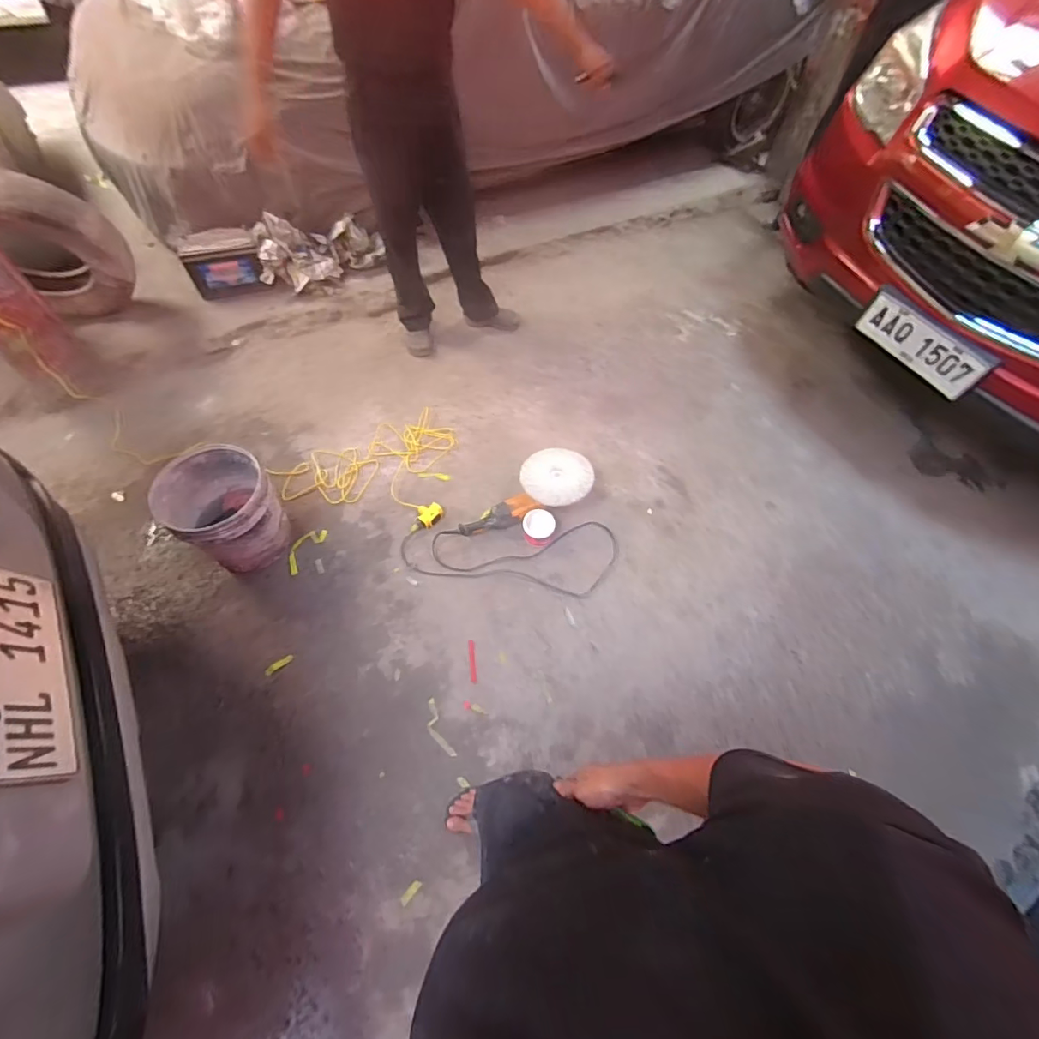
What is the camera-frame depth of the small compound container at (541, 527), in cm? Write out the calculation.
Edges: (539, 508), (539, 546)
Actual size parallel to the image plane ~ 12.9 cm
Size in the image = 546 - 508 = 38 px
Focal length ~ 490 px
Distance from the camera = focal length * actual size / size in the image = 490 * 12.9 / 38 = 166.3 cm
